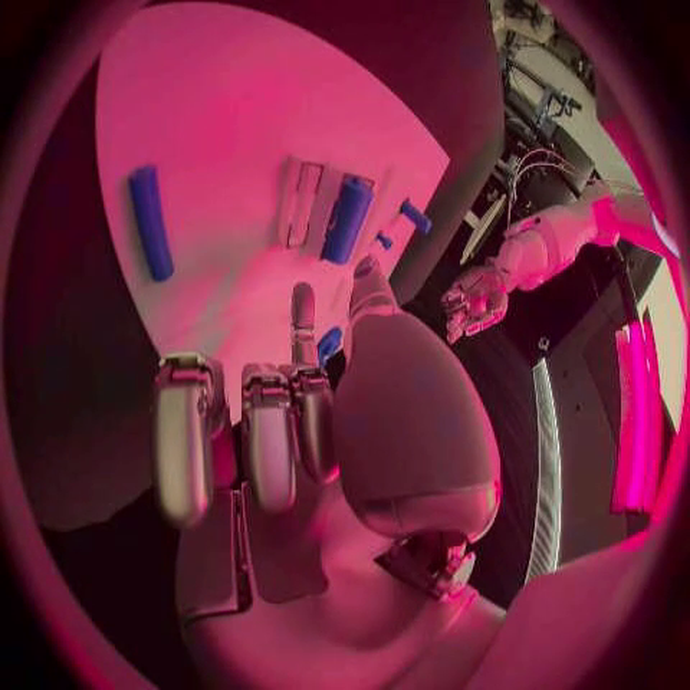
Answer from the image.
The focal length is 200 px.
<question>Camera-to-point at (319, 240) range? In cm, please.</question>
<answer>15.5</answer>
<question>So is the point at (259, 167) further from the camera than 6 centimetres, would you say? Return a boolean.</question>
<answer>true</answer>
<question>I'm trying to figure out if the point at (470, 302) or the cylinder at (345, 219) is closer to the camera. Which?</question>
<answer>cylinder at (345, 219)</answer>
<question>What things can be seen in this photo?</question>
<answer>A robot hand in front of a pale board with several blue pieces, and another robot arm and hand off to the right.</answer>
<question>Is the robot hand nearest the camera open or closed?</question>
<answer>Partly open, holding nothing visible</answer>
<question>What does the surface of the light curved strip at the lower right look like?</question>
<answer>It has fine ridges or lines running across it.</answer>
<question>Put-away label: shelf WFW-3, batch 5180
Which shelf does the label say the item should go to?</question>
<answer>Shelf WFW-3</answer>
